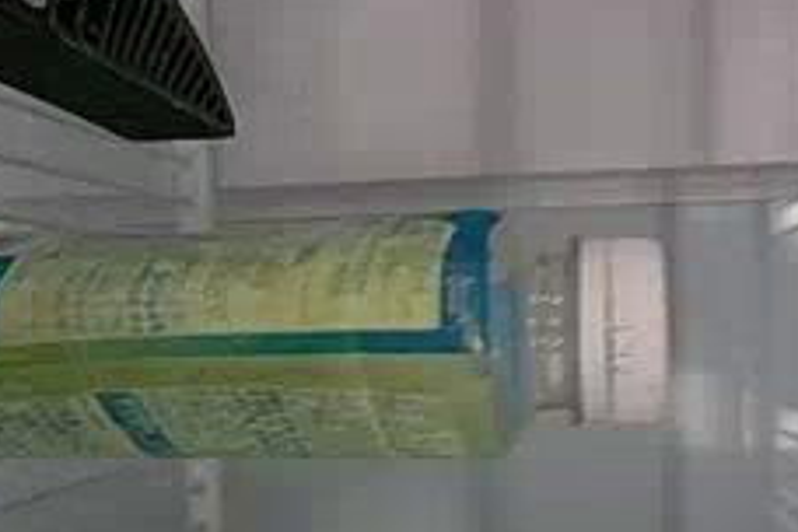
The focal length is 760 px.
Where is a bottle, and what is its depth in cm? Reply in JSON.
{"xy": [348, 337], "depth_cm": 14.8}
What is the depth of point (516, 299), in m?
0.152
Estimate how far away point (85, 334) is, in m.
0.155
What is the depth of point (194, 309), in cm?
15.3
